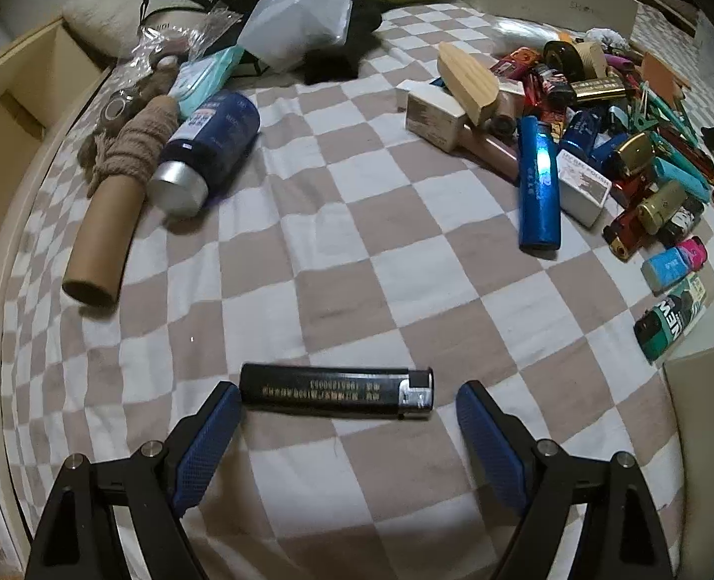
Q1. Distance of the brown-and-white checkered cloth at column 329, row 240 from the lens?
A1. Estimated at 15.0 cm.

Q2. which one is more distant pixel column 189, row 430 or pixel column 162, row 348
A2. I think pixel column 162, row 348.

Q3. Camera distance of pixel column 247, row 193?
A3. It's roughly 17.4 cm from the lens.

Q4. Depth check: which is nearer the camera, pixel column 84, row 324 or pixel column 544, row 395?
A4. Pixel column 544, row 395 is nearer the lens.

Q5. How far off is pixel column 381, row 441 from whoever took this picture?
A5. It's 10.6 cm away.

